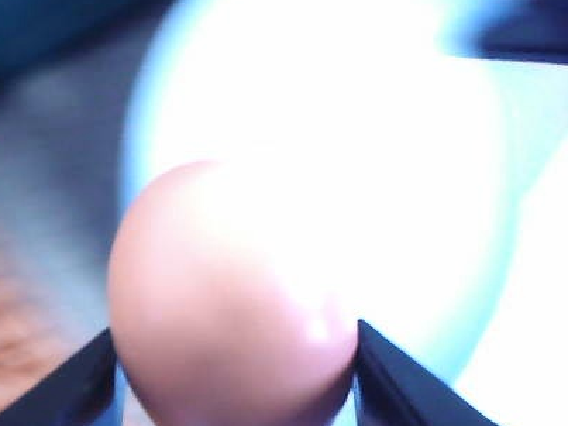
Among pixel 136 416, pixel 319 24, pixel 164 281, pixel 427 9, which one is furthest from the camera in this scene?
pixel 427 9

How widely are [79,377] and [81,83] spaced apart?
0.185 metres

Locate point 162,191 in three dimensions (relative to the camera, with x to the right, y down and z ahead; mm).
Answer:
(-20, -4, 106)

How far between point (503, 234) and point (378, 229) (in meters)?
0.100

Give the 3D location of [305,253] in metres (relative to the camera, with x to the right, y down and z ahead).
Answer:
(0.003, 0.006, 0.103)

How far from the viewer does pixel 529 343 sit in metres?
0.370

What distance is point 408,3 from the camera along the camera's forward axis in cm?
31.6

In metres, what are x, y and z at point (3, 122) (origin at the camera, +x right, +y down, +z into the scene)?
(-0.109, -0.035, 0.242)

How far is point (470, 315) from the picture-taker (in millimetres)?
326

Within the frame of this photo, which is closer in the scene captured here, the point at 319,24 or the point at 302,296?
the point at 302,296

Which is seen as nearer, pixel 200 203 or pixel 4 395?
pixel 200 203

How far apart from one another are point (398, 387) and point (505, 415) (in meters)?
0.281

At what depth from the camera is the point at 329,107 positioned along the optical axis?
0.270 meters

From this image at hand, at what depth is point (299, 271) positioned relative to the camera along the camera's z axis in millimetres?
101

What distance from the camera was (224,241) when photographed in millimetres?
99

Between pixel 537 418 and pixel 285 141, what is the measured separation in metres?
0.225

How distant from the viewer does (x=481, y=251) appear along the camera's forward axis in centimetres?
33.4

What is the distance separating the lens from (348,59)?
11.01 inches

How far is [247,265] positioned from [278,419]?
24mm

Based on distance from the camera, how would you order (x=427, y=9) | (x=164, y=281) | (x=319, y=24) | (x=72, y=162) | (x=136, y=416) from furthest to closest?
(x=427, y=9), (x=319, y=24), (x=72, y=162), (x=136, y=416), (x=164, y=281)

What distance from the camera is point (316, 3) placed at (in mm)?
285

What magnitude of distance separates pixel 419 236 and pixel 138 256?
217 mm
